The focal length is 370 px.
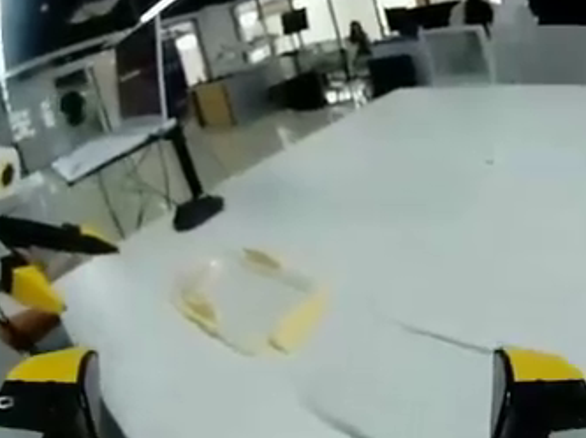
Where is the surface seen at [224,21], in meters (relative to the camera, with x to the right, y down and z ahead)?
(-1.043, -2.937, 4.963)

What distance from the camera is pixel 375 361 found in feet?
0.942

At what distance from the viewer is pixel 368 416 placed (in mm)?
242

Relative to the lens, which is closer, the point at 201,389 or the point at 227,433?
the point at 227,433

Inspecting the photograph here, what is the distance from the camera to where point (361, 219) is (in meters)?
0.503

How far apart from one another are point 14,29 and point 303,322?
5238 mm

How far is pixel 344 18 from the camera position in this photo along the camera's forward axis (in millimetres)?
4641

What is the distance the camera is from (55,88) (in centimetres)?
400.4

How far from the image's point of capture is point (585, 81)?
100.4 cm

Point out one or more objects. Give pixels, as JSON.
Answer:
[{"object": "clear container", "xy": [402, 382]}]

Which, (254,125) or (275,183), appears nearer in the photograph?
(275,183)

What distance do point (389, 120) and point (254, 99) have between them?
4209 mm

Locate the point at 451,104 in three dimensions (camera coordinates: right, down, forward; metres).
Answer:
(0.423, -0.296, 0.893)

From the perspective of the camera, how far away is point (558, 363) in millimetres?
82

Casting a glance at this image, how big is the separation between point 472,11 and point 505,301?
97.68 inches

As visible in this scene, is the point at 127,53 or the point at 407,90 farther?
the point at 407,90

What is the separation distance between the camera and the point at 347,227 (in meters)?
0.491

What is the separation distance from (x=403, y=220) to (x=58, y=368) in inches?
17.22
